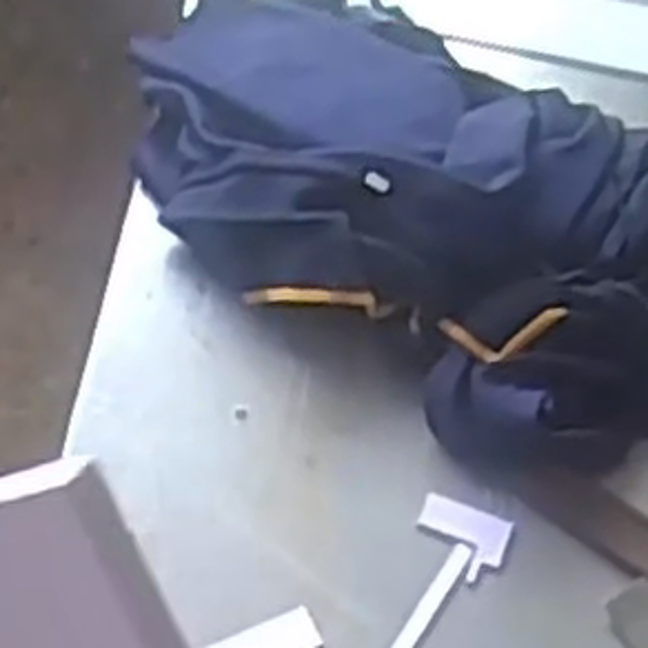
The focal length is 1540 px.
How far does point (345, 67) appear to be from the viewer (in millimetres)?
831

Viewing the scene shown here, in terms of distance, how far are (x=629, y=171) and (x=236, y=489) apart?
0.835 feet

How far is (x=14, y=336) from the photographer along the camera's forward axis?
1.717 meters

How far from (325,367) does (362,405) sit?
0.029 meters

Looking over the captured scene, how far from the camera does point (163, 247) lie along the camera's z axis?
81.8 centimetres

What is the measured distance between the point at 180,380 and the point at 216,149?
12.5 cm

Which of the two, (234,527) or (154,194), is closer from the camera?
(234,527)

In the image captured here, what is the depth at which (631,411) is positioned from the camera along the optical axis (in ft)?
2.444

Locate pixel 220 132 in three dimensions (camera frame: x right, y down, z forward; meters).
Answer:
(-0.053, -0.100, 0.815)

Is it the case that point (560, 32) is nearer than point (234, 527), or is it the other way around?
point (234, 527)

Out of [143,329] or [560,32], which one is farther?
[560,32]

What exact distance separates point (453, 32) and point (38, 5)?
1185mm

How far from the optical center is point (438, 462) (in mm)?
742

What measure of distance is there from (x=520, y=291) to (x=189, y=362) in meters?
0.169

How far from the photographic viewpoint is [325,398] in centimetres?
77.1

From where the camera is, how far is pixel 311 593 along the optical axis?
28.15 inches

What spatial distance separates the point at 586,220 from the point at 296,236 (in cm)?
14.2

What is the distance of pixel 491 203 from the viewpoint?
746mm

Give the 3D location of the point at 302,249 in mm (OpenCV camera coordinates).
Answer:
(-10, -36, 752)

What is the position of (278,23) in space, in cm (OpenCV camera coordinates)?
(-2.5, -16.7, 87.4)

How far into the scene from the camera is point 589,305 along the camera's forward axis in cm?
74.3
